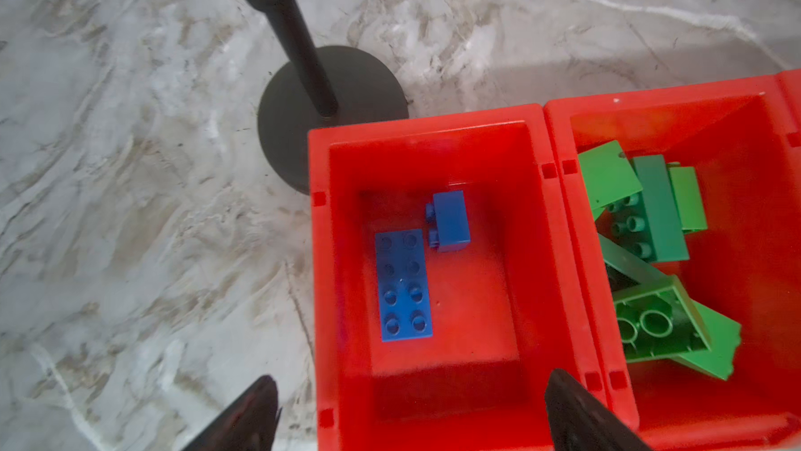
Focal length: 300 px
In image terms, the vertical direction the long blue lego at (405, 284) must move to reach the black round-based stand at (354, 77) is up.
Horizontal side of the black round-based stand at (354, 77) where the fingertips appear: right
